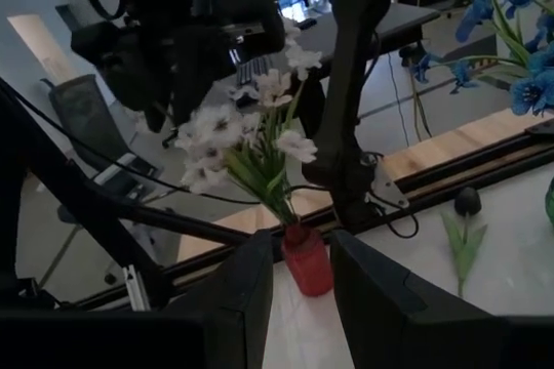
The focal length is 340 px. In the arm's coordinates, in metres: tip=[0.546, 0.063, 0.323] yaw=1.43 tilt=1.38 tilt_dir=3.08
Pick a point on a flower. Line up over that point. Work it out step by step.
Flower: pixel (539, 91)
Where the gripper would land: below the picture
Gap right in the picture ≈ 0.175 m
Gap up in the picture ≈ 0.166 m
Picture right, in the arm's axes = (cos(yaw), sin(yaw)) = (cos(1.43), sin(1.43)) = (0.140, 0.990)
Picture up, in the arm's axes = (-sin(yaw), cos(yaw)) = (-0.990, 0.140)
Move = gap right * picture right + gap up * picture up = 0.175 * (0.140, 0.990) + 0.166 * (-0.990, 0.140) = (-0.140, 0.196) m
Target = tip + move = (0.546, 0.063) + (-0.140, 0.196) = (0.406, 0.259) m
Length of the move = sqrt((-0.140)^2 + 0.196^2) = 0.241 m
Already lined up (within 0.02 m)? 0.241 >= 0.02, so no
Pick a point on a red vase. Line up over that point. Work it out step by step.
Red vase: pixel (304, 246)
Where the gripper would land: below the picture
Gap right in the picture ≈ -0.059 m
Gap up in the picture ≈ 0.248 m
Picture right, in the arm's axes = (cos(yaw), sin(yaw)) = (cos(1.43), sin(1.43)) = (0.140, 0.990)
Picture up, in the arm's axes = (-sin(yaw), cos(yaw)) = (-0.990, 0.140)
Move = gap right * picture right + gap up * picture up = -0.059 * (0.140, 0.990) + 0.248 * (-0.990, 0.140) = (-0.254, -0.024) m
Target = tip + move = (0.546, 0.063) + (-0.254, -0.024) = (0.292, 0.039) m
Length of the move = sqrt((-0.254)^2 + (-0.024)^2) = 0.255 m
Already lined up (within 0.02 m)? 0.255 >= 0.02, so no
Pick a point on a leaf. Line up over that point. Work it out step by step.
Leaf: pixel (466, 257)
Where the gripper would land: below the picture
Gap right in the picture ≈ 0.133 m
Gap up in the picture ≈ 0.240 m
Picture right, in the arm's axes = (cos(yaw), sin(yaw)) = (cos(1.43), sin(1.43)) = (0.140, 0.990)
Picture up, in the arm's axes = (-sin(yaw), cos(yaw)) = (-0.990, 0.140)
Move = gap right * picture right + gap up * picture up = 0.133 * (0.140, 0.990) + 0.240 * (-0.990, 0.140) = (-0.219, 0.165) m
Target = tip + move = (0.546, 0.063) + (-0.219, 0.165) = (0.327, 0.228) m
Length of the move = sqrt((-0.219)^2 + 0.165^2) = 0.274 m
Already lined up (within 0.02 m)? 0.274 >= 0.02, so no
